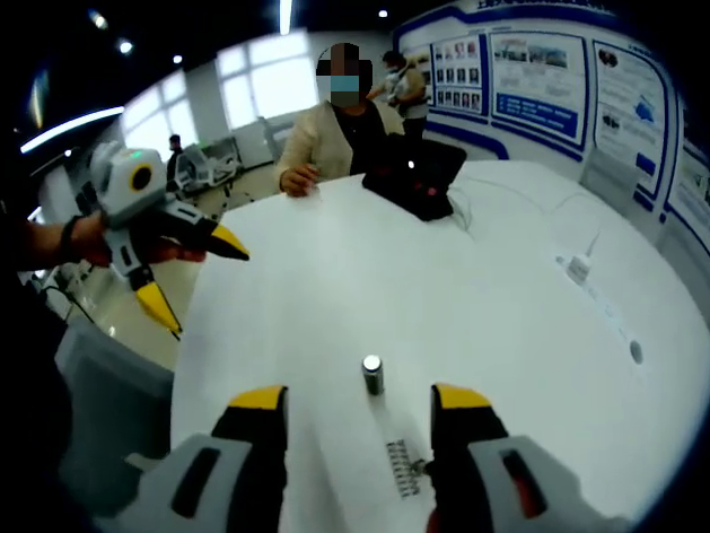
Who's closer to the camera, the surface at (531, 429) or the surface at (496, 259)?
=> The surface at (531, 429)
Given the surface at (285, 104) and the surface at (490, 385), return the one closer to the camera.
=> The surface at (490, 385)
is the camera less than 70 centimeters away from the surface at (499, 273)
Reply YES or NO.
=> YES
Could you estimate how far the surface at (375, 418) is from the camera?
=> 17.3 centimeters
